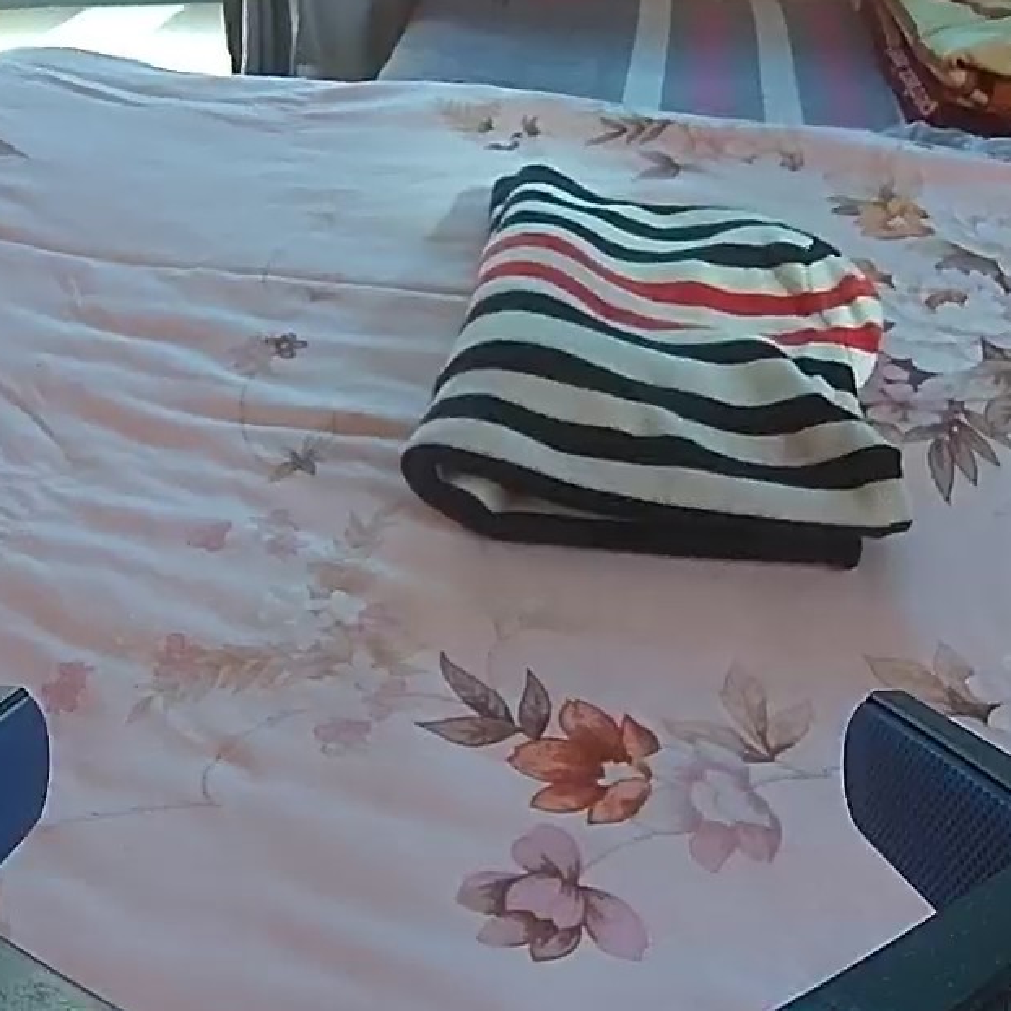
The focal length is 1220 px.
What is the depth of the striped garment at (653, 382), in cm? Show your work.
True span ≈ 19.9 cm
Edge pixels: (455, 337), (881, 434)
Span in pixels = √((881 - 455)² + (434 - 337)²) = 437 px
Distance from the camera = focal length · true span / span in pixels = 1220 · 19.9 / 437 = 55.6 cm
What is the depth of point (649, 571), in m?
0.518
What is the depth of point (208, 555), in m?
0.521
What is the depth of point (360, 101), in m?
0.923
